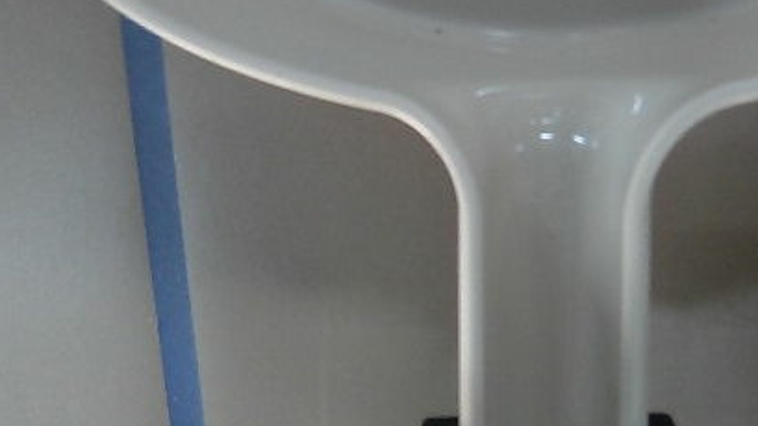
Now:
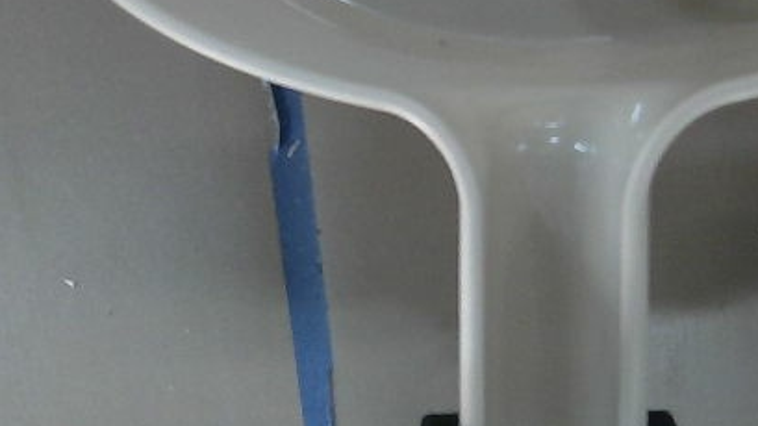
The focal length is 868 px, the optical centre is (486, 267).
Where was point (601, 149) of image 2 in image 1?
moved
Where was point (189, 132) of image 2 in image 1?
out of view
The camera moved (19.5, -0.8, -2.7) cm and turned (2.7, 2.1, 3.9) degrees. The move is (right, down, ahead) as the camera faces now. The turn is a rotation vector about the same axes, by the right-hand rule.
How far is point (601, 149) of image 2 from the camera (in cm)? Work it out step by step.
Match in image 1: it moved, so can't triangulate
Depth ≈ 14.7 cm
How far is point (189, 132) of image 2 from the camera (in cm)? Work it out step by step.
Match in image 1: out of view, so can't triangulate
Depth ≈ 21.7 cm
